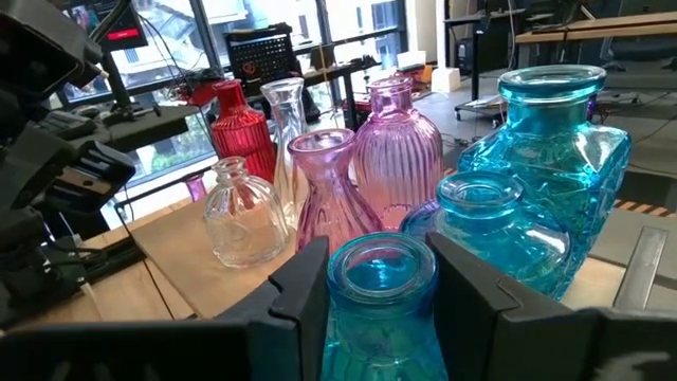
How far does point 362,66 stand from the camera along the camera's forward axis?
290.9 cm

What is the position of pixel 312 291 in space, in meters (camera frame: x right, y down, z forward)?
(-0.007, 0.020, 0.070)

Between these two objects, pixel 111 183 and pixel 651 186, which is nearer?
pixel 111 183

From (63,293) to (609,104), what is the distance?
3449 millimetres

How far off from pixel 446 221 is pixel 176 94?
9.049 feet

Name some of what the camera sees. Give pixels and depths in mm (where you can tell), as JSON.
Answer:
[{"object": "smaller teal vase", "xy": [481, 228], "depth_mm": 134}, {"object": "red ribbed bottle", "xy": [238, 127], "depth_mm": 353}, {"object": "wide faceted teal jar", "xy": [561, 169], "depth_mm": 156}, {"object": "round-necked teal-blue glass vase", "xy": [381, 318]}]

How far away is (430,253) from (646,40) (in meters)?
3.891

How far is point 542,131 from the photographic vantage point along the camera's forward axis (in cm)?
16.7

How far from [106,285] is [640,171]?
2750mm

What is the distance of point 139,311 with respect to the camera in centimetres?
47.0

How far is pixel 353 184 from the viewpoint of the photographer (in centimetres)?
21.6

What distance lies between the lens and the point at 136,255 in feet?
1.933

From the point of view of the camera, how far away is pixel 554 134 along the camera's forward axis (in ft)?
0.540

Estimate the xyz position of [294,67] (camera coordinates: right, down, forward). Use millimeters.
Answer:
(-356, -858, 2375)

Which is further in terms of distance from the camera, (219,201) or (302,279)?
(219,201)

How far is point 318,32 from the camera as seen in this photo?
4.161 metres

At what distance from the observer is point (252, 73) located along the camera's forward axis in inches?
85.33
